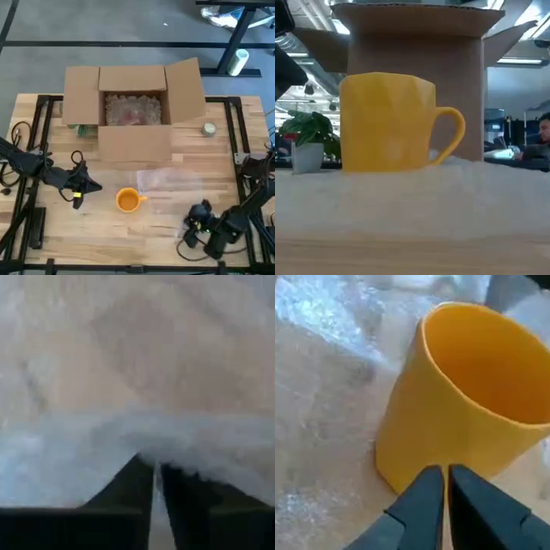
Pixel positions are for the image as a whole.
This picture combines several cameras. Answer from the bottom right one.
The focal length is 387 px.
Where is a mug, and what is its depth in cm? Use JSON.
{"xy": [474, 405], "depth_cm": 16.4}
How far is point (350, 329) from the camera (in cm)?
32.2
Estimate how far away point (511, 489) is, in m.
0.28
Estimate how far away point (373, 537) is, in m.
0.07
